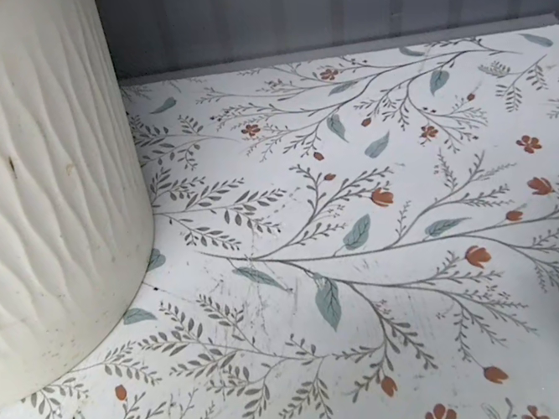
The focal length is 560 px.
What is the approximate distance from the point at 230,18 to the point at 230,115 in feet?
0.359

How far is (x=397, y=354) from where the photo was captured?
333 mm

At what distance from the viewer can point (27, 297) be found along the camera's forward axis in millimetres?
287

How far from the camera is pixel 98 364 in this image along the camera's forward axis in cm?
34.9

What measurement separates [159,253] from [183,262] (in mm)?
20

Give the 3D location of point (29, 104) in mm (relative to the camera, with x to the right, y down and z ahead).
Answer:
(-111, -44, 239)

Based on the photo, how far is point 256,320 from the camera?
0.357 metres

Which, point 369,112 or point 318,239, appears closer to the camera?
point 318,239

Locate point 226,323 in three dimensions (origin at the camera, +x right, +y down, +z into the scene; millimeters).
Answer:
(-35, 65, 358)

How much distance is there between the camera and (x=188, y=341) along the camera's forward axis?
0.353 meters

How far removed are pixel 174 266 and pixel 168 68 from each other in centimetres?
25.6

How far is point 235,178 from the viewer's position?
0.436m

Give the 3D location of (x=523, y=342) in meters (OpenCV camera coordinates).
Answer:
(0.134, 0.068, 0.331)

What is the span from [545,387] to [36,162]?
0.280 meters

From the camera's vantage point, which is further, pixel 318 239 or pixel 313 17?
pixel 313 17

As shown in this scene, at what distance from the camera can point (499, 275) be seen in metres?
0.359

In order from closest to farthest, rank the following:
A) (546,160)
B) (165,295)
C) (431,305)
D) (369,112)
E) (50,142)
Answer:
(50,142) → (431,305) → (165,295) → (546,160) → (369,112)

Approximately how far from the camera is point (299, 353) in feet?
1.116

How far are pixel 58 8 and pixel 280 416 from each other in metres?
0.227

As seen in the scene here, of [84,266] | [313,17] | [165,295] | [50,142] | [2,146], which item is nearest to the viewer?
[2,146]

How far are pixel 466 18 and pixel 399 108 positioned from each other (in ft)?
0.512

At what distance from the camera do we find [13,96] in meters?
0.230

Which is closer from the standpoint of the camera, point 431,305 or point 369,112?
point 431,305
